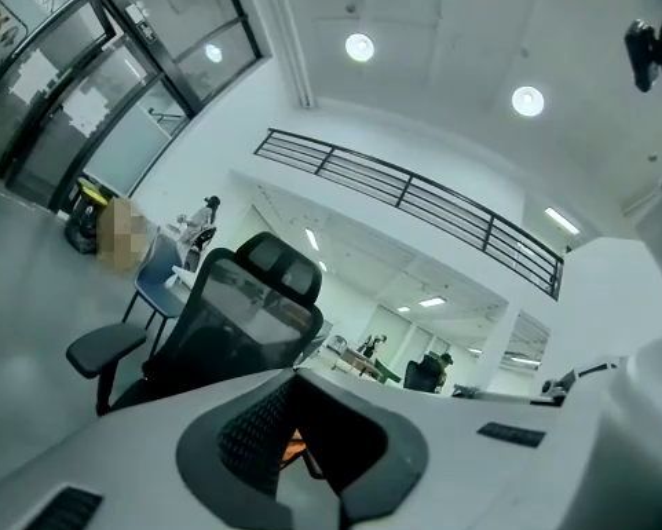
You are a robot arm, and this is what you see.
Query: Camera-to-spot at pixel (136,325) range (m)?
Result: 1.29 meters
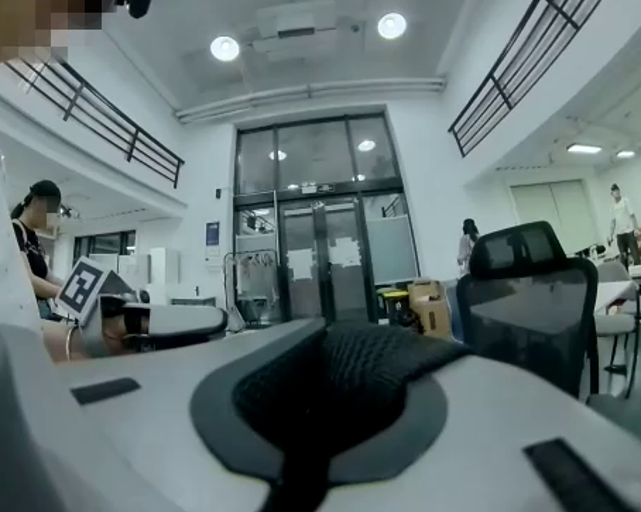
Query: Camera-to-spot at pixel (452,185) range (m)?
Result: 3.59 meters
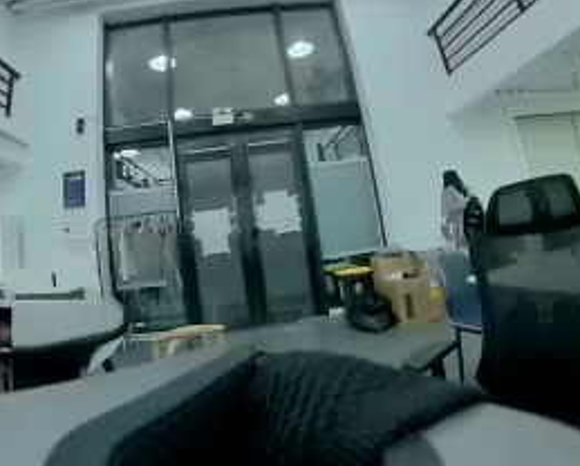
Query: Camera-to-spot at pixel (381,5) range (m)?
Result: 4.27 meters
